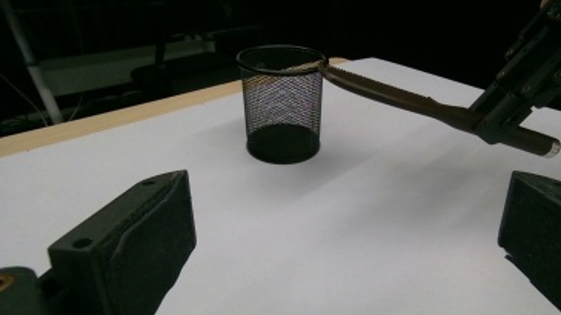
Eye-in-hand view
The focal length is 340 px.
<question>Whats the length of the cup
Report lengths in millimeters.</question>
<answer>Physically, the cup is about 127 mm in length.</answer>
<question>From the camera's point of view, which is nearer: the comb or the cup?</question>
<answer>In the depth comparison of the comb and the cup, the closer one is the comb.</answer>
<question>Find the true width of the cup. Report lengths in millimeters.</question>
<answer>From the image, the width of the cup is estimated at 74 mm.</answer>
